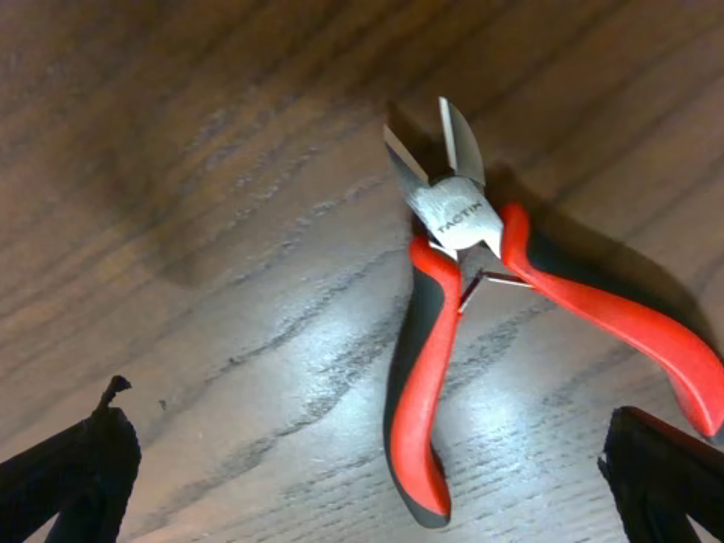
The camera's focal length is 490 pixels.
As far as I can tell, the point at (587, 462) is 13.4 centimetres from the camera.
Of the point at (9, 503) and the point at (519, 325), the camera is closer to the point at (9, 503).
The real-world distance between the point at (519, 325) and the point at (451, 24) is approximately 6.8 centimetres.
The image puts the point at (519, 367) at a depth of 12.3 centimetres.
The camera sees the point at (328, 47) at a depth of 9.5 centimetres.
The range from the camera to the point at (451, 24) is 9.2 centimetres.
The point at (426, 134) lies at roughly 10.1 centimetres from the camera.
